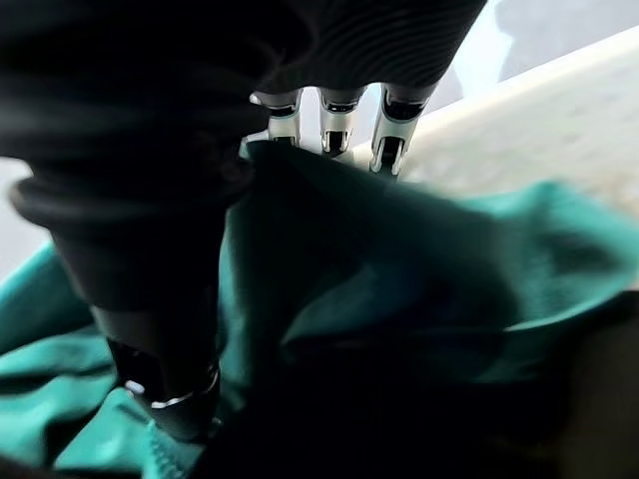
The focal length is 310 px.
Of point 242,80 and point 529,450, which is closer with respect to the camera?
point 242,80

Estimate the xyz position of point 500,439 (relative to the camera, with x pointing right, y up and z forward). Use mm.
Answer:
(66, -62, 106)

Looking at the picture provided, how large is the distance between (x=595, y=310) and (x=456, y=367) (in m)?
0.062

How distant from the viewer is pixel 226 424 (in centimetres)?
10.5

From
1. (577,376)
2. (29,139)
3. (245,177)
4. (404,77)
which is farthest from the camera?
(577,376)

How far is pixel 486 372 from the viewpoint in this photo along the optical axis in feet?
0.406

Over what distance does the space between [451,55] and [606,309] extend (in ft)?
0.394

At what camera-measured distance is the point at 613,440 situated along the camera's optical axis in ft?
0.325

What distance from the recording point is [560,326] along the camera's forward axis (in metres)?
0.128

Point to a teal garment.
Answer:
(419, 300)

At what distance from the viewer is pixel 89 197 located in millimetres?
51

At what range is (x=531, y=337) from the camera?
0.128m

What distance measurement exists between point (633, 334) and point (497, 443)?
71 mm

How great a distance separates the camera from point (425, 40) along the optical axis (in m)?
0.078

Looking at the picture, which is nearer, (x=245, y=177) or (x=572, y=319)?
(x=245, y=177)

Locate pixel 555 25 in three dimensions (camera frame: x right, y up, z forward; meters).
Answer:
(0.228, 0.209, 0.281)

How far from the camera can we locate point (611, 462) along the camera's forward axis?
0.314 ft
